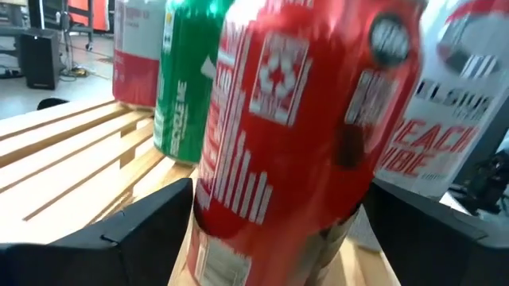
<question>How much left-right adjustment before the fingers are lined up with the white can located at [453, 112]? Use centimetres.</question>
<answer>7.7 right</answer>
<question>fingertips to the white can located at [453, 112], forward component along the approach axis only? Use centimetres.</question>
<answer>1.5</answer>
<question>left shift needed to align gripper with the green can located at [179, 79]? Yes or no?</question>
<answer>yes</answer>
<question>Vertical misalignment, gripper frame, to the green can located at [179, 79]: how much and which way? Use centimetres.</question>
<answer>3.9 up</answer>
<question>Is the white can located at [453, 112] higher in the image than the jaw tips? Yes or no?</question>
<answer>yes</answer>
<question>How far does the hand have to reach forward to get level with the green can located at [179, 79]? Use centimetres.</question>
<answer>7.2</answer>
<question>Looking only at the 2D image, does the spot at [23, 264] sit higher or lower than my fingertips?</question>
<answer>lower</answer>
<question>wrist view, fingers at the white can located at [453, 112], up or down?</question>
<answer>up</answer>
